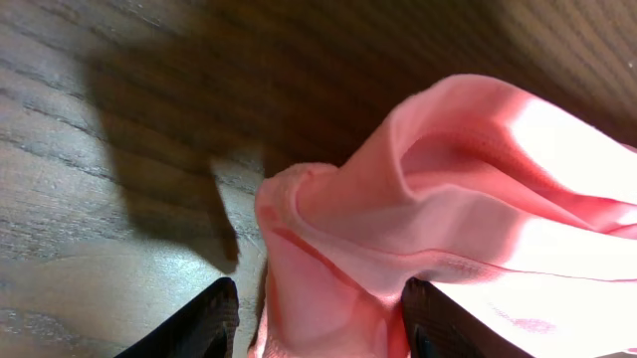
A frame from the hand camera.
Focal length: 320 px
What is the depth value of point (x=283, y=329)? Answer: 9.7 cm, roughly.
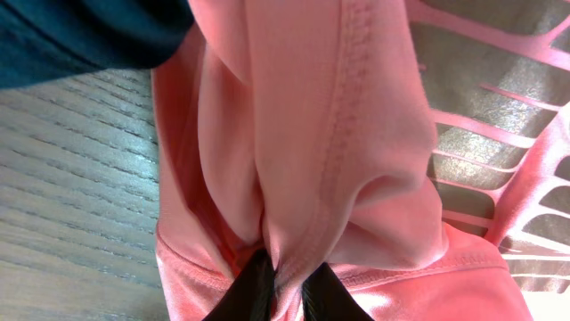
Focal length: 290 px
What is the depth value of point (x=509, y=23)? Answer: 7.7 cm, roughly.
